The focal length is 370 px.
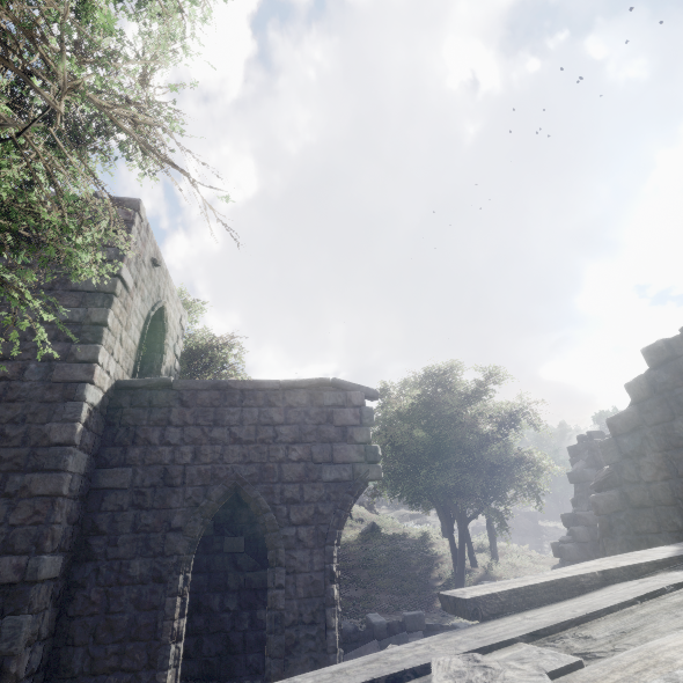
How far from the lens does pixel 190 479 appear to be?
304 inches

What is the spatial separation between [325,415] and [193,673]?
6.56 meters

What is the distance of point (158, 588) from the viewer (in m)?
6.84

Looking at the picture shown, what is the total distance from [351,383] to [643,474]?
231 inches

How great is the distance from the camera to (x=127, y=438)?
7.88 m

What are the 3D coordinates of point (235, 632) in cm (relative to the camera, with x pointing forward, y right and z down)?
(902, -257, 702)

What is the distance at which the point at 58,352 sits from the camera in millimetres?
7333

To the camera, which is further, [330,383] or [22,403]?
[330,383]

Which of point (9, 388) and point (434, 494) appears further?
point (434, 494)

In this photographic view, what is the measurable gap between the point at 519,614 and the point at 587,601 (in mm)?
451

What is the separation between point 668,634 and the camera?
70.3 inches

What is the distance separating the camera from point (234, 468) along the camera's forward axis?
7962 millimetres

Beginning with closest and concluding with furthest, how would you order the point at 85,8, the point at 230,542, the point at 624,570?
the point at 85,8, the point at 624,570, the point at 230,542

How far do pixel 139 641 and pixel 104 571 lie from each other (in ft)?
4.43

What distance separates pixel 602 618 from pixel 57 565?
7729mm

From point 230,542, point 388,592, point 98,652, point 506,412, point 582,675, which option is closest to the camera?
point 582,675

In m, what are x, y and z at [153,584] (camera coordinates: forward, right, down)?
(6.85, -3.48, 4.47)

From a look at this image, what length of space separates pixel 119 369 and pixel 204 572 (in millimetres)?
5527

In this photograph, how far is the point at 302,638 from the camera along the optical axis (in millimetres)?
6874

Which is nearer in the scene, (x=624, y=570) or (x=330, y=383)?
(x=624, y=570)

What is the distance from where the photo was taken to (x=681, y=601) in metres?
2.23

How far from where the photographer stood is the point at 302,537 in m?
7.60

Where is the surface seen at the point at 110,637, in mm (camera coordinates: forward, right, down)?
(6430, -4006, 5114)
